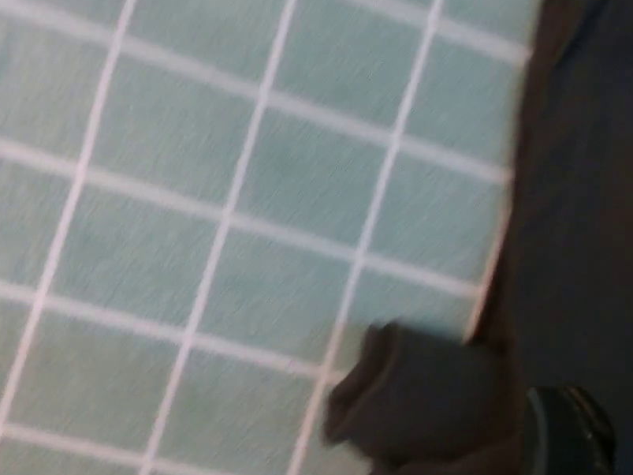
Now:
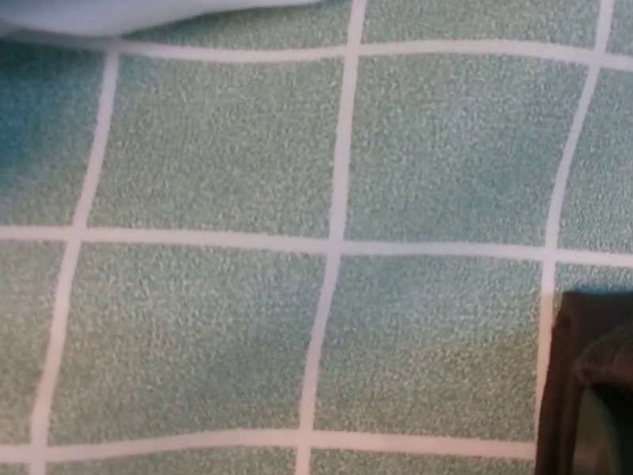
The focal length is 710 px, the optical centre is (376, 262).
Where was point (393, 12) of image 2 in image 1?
out of view
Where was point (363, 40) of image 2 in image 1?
out of view
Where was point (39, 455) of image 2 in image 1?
out of view
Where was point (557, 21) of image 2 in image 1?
out of view
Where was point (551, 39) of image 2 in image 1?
out of view
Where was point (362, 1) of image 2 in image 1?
out of view
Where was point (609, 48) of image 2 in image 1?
out of view
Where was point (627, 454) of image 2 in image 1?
on the gripper
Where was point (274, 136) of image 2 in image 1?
out of view
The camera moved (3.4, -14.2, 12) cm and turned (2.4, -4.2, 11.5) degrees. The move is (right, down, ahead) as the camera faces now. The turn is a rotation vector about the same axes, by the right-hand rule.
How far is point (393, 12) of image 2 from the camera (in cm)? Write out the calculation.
Match in image 1: out of view, so can't triangulate
Depth ≈ 14.0 cm
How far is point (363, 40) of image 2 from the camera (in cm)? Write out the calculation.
Match in image 1: out of view, so can't triangulate
Depth ≈ 13.9 cm
